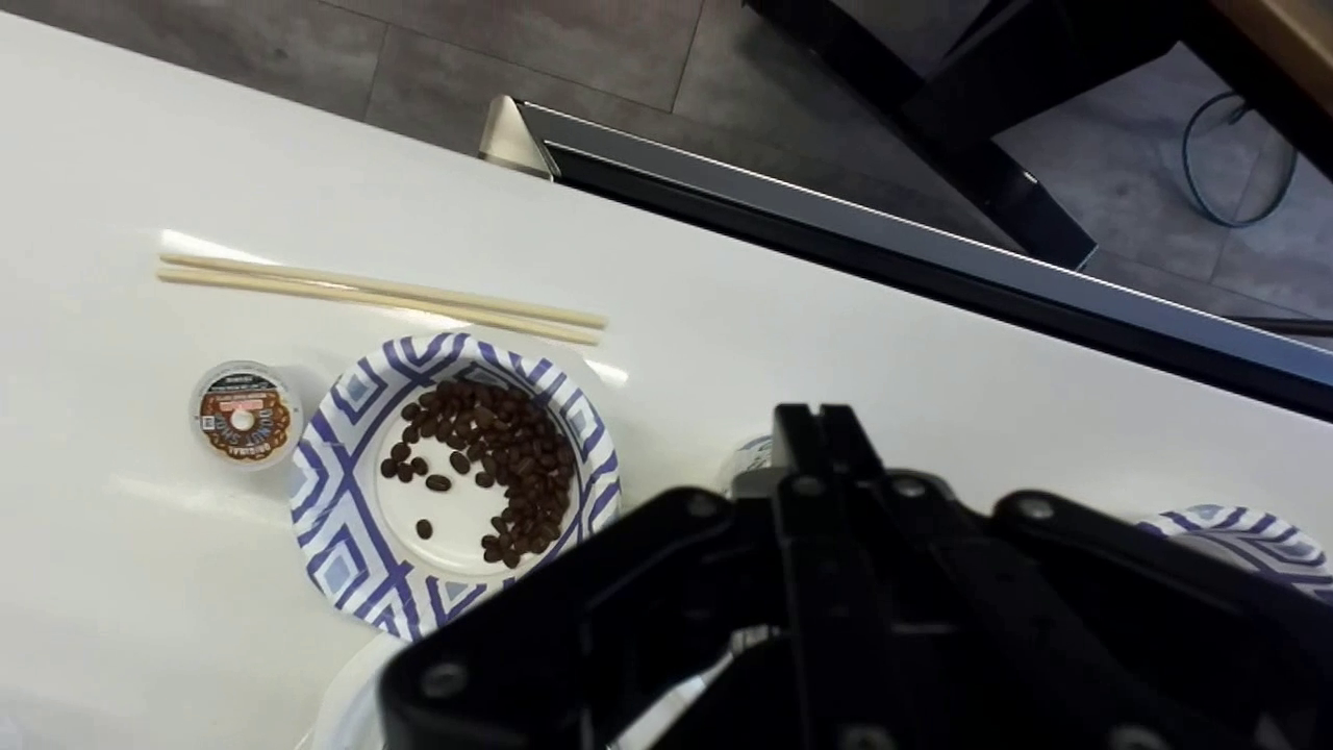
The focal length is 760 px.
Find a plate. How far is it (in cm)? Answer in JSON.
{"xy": [404, 581], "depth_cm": 37.5}
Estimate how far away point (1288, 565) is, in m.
0.372
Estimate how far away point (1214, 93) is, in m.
1.173
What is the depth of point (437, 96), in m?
1.183
